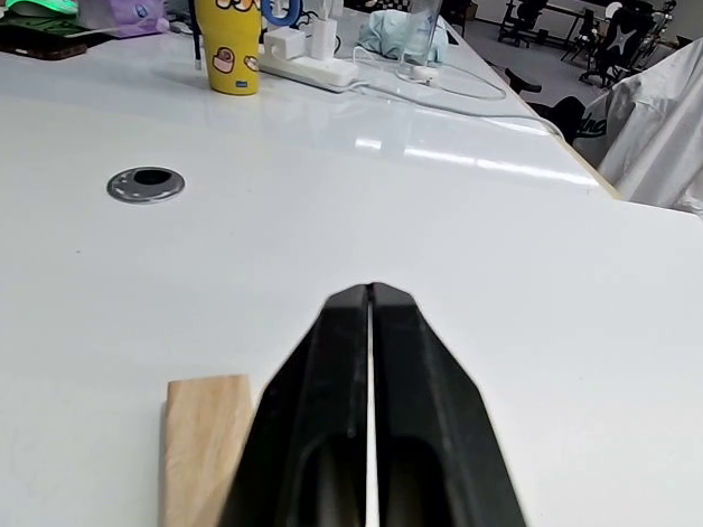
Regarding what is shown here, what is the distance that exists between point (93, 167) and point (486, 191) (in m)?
0.394

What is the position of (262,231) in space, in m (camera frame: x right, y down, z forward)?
(-0.073, -0.026, 0.282)

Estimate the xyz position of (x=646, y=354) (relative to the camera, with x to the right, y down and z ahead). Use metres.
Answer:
(0.217, 0.067, 0.241)

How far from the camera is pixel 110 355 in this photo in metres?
0.183

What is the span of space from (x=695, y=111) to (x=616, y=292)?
3.428 feet

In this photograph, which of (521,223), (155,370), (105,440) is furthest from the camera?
(521,223)

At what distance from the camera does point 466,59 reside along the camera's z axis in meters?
0.973

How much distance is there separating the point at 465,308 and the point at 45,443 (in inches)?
9.70

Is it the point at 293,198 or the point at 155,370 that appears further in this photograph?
the point at 293,198

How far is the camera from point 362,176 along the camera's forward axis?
37.8 centimetres

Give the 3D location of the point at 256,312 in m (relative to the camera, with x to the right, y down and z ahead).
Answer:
(-0.061, 0.032, 0.219)

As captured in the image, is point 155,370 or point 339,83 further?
point 339,83

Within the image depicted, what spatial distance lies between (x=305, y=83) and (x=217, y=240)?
440 millimetres

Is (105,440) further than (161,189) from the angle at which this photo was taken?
No

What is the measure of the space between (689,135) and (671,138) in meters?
0.059

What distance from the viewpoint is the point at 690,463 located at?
18.1 centimetres

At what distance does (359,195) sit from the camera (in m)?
0.346

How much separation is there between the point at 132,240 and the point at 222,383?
152 millimetres

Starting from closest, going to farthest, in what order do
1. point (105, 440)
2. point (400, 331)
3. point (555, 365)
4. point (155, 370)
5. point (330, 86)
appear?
point (400, 331), point (105, 440), point (155, 370), point (555, 365), point (330, 86)

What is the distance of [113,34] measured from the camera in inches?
24.24

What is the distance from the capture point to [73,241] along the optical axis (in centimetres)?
24.2

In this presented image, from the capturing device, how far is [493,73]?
2.957 ft

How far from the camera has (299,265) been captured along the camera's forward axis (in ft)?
0.843
